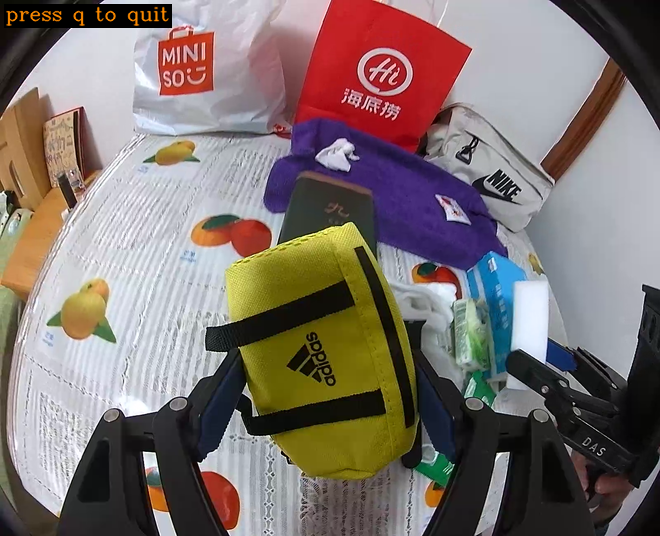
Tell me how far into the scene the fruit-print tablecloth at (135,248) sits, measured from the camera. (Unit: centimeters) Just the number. 19.8
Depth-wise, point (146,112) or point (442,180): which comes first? point (146,112)
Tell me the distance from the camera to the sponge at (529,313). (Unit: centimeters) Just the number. 13.8
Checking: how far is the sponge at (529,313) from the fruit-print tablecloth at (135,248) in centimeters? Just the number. 34.4
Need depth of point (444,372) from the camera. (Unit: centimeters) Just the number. 22.3
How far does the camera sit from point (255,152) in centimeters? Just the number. 31.7
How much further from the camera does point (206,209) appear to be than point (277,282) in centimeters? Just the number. 14.7
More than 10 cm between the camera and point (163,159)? Yes.
